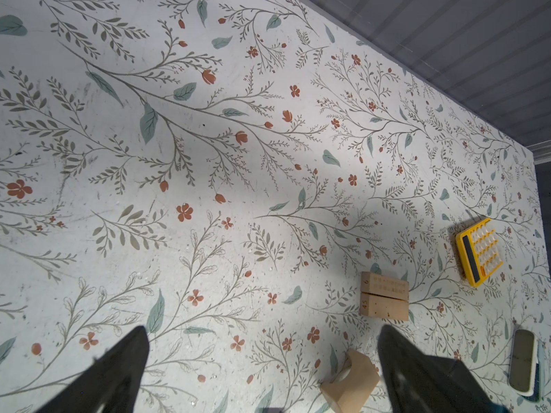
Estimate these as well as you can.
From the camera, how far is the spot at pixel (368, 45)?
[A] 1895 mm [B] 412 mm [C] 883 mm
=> [B] 412 mm
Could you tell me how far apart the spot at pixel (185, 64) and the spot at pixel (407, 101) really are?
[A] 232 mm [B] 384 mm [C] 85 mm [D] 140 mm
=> [B] 384 mm
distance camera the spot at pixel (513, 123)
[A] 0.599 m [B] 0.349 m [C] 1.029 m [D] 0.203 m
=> [A] 0.599 m
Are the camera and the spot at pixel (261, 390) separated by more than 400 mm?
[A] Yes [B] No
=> [B] No
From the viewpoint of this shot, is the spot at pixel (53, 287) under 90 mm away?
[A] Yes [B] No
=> [B] No
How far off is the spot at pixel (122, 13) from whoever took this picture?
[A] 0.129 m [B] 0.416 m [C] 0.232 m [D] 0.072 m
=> [C] 0.232 m
